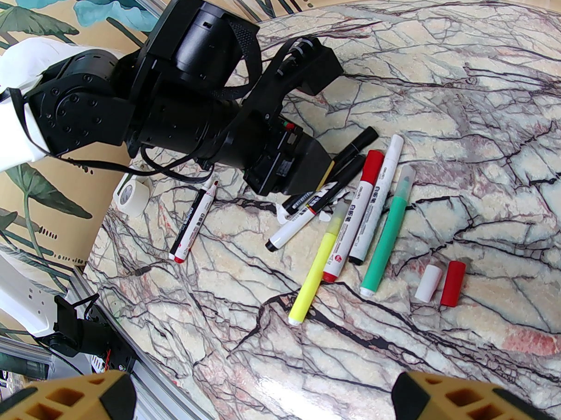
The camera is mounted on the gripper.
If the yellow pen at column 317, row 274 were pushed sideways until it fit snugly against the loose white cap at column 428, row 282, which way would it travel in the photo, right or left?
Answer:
right
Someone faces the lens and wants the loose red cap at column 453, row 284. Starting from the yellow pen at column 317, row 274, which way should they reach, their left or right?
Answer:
left
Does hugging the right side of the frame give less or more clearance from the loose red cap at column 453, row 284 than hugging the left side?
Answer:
less
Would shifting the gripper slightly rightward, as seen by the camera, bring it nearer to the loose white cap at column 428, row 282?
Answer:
yes
